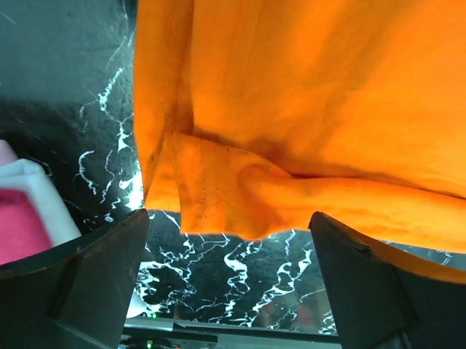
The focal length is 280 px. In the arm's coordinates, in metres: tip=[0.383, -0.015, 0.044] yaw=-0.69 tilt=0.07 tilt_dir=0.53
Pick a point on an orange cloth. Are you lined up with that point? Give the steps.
Orange cloth: at (282, 110)
Spot straight below the gripper: (230, 213)
Error right in the picture ≈ 0.024 m
Error up in the picture ≈ 0.048 m
Picture right, in the arm's axes = (cos(yaw), sin(yaw)) = (cos(-0.69), sin(-0.69)) = (0.771, -0.637)
Picture up, in the arm's axes = (-sin(yaw), cos(yaw)) = (0.637, 0.771)
Move = error right × picture right + error up × picture up = 0.024 × (0.771, -0.637) + 0.048 × (0.637, 0.771) = (0.049, 0.022) m
Target = tip + move = (0.383, -0.015) + (0.049, 0.022) = (0.432, 0.007) m
Length of the move = √(0.049² + 0.022²) = 0.054 m
Lined up (within 0.02 m)? 0.054 ≥ 0.02, so no
